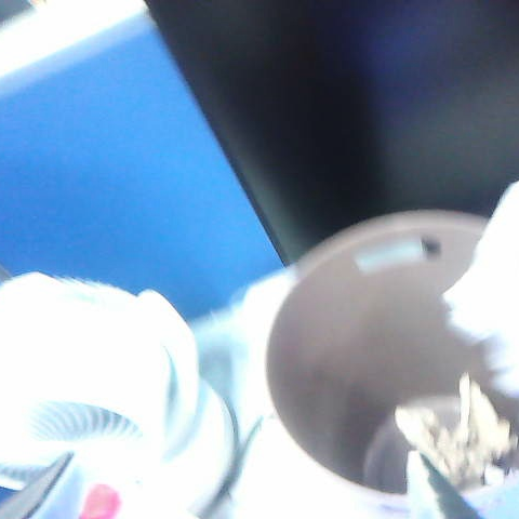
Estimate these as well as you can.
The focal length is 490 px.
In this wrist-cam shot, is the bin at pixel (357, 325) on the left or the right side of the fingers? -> right
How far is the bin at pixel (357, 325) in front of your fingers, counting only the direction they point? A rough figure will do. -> 29 centimeters
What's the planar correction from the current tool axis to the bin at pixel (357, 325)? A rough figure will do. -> right: 7 centimeters / down: 18 centimeters
